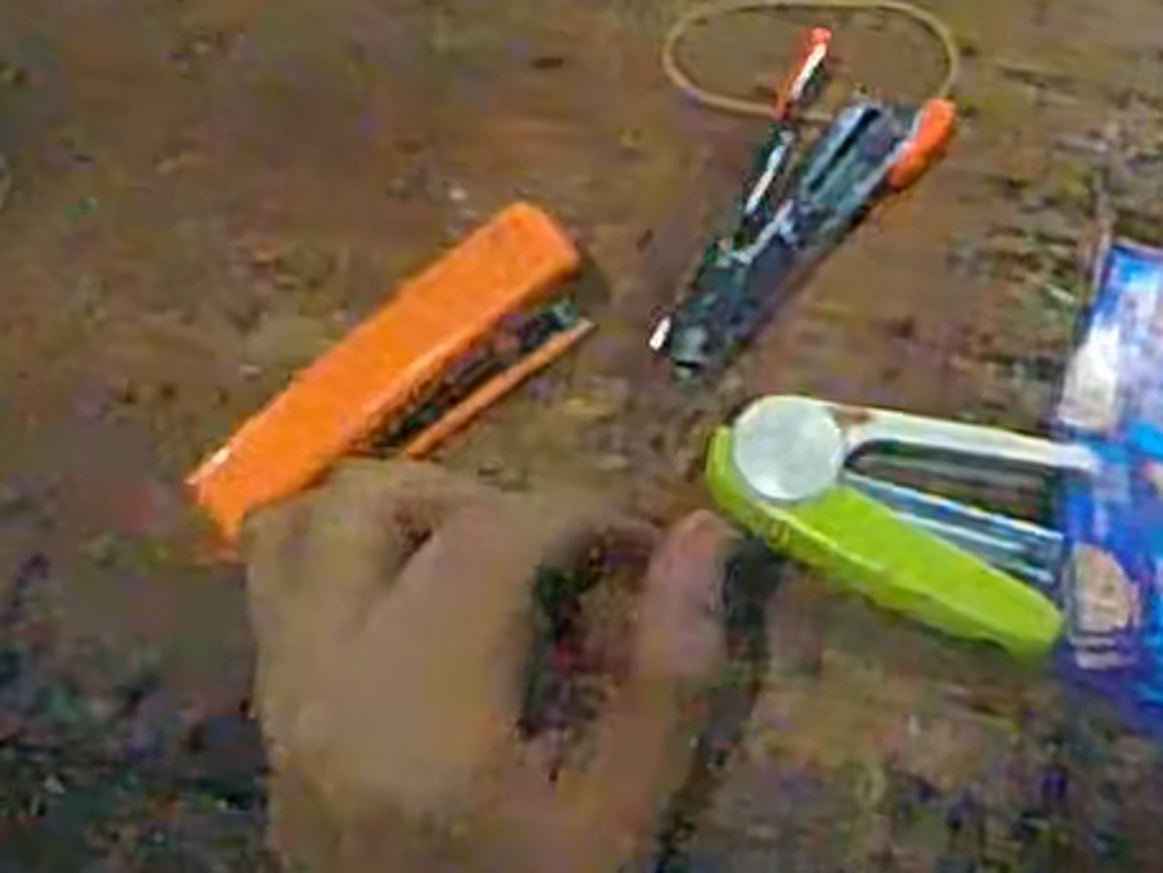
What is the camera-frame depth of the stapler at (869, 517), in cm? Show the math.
Edges: (703, 479), (1060, 551)
Real size parallel to the image plane: about 8.4 cm
Apparent size = sqrt((1060 - 703)^2 + (551 - 479)^2) = 364 px
Focal length: about 1890 px
Depth = focal length * real size / apparent size = 1890 * 8.4 / 364 = 43.6 cm
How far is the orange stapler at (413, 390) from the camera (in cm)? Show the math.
Edges: (211, 525), (579, 248)
Real size parallel to the image plane: about 10.7 cm
Apparent size = sqrt((579 - 211)^2 + (525 - 248)^2) = 461 px
Depth = focal length * real size / apparent size = 1890 * 10.7 / 461 = 43.9 cm
